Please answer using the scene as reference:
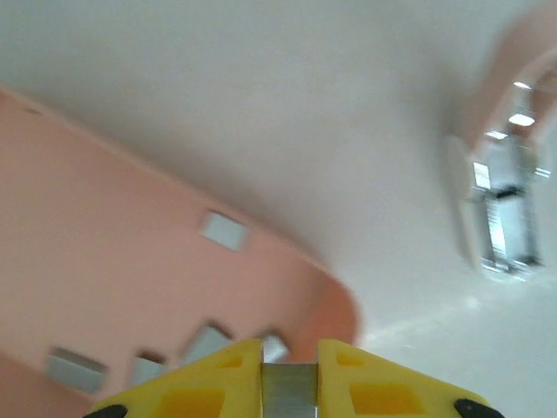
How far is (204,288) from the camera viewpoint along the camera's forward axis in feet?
0.587

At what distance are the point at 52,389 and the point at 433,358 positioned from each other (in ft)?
0.572

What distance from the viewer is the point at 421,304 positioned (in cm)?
17.6

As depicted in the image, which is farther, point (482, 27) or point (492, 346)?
point (492, 346)

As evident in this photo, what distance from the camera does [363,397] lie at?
0.230 ft

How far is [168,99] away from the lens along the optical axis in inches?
6.63

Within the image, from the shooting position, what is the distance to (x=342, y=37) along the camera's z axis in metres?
0.160

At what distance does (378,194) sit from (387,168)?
1.2 centimetres

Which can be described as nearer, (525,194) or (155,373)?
(525,194)

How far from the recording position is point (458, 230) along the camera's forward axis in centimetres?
17.0

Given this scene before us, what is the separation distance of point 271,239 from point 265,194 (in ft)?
0.064

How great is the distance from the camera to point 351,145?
0.548 feet

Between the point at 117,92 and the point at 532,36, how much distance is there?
14.9cm

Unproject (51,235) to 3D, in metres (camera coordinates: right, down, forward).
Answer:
(-0.101, 0.012, 0.179)

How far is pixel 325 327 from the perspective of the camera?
0.168 meters

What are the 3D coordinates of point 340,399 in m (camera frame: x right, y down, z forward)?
(0.010, 0.031, 0.065)

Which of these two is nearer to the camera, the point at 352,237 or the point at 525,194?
the point at 525,194

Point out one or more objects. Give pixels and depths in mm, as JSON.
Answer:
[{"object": "pink tray", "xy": [79, 252], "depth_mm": 180}, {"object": "staple strip", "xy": [290, 414], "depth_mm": 85}, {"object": "loose staples", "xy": [224, 230], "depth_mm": 170}]
